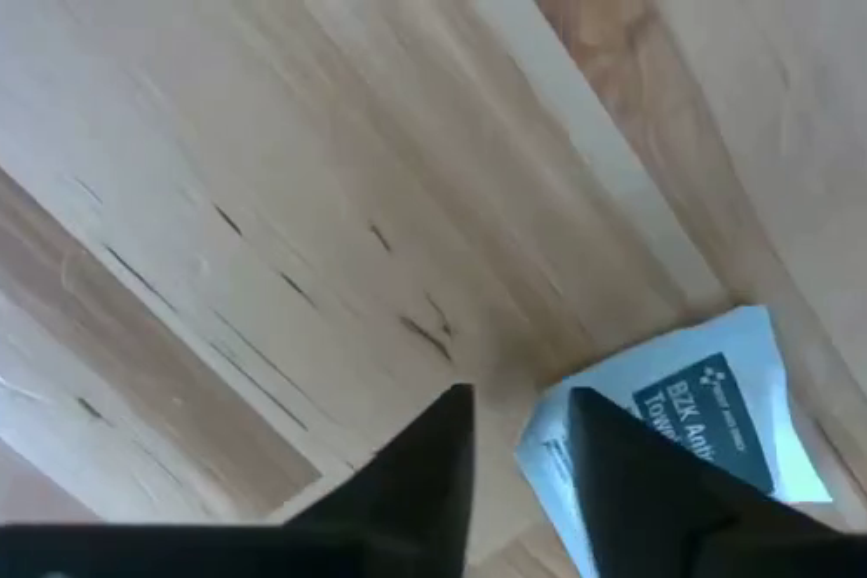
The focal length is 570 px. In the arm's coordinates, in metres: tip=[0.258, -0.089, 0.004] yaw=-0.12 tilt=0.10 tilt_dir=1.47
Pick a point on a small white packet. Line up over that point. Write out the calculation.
Small white packet: pixel (697, 382)
Spot straight below the gripper: (531, 402)
Gap right in the image ≈ 0.031 m
Gap up in the image ≈ 0.007 m
Image right, in the arm's axes = (cos(yaw), sin(yaw)) = (cos(-0.12), sin(-0.12)) = (0.993, -0.120)
Image up, in the arm's axes = (-sin(yaw), cos(yaw)) = (0.120, 0.993)
Move = gap right × image right + gap up × image up = 0.031 × (0.993, -0.120) + 0.007 × (0.120, 0.993) = (0.032, 0.003) m
Target = tip + move = (0.258, -0.089) + (0.032, 0.003) = (0.290, -0.086) m
Distance to move = √(0.032² + 0.003²) = 0.032 m
Already lined up (within 0.02 m)? 0.032 ≥ 0.02, so no
